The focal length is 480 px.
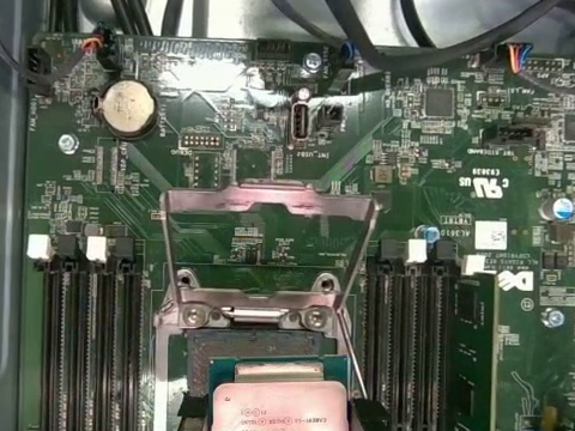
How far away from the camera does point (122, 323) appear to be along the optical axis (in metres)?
0.178

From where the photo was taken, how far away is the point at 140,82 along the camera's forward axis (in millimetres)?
181

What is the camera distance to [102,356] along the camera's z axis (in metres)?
0.177

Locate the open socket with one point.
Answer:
[231, 354]

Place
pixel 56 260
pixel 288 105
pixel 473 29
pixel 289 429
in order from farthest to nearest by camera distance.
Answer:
pixel 473 29, pixel 288 105, pixel 56 260, pixel 289 429

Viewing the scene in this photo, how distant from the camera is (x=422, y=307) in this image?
0.190 metres

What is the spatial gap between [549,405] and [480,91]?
0.132 meters

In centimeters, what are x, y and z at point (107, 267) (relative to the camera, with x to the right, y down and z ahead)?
(-6.9, 2.0, 17.6)

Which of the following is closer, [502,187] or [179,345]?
[179,345]

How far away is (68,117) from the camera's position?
18.2 centimetres

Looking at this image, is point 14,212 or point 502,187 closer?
point 14,212

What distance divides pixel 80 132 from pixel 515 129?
17.1cm

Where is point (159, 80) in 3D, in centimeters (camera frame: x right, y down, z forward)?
(-5.1, -5.3, 18.7)

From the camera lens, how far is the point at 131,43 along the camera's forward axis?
0.613ft

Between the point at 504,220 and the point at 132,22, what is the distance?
0.175 meters

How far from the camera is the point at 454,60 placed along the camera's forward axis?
0.661 ft

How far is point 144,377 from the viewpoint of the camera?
0.586 ft

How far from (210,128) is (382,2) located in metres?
0.096
